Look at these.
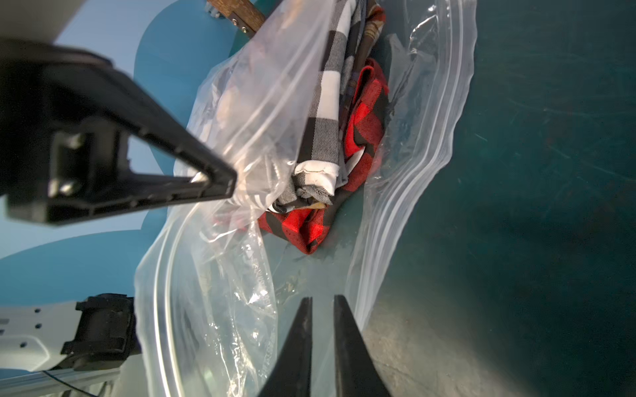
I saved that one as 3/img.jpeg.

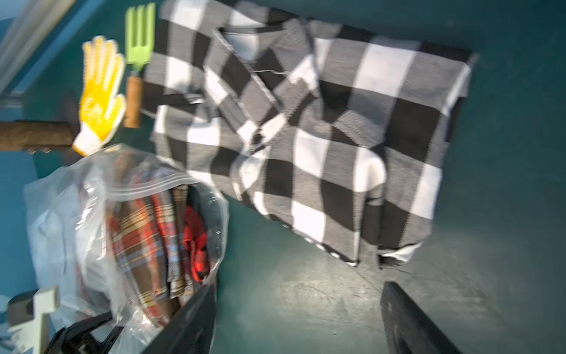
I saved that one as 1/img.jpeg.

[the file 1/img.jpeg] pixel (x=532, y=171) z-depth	0.184 m.
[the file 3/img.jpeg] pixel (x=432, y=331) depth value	0.144 m.
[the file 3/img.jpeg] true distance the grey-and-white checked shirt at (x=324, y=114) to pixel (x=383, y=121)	0.061 m.
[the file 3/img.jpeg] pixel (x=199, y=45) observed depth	0.682 m.
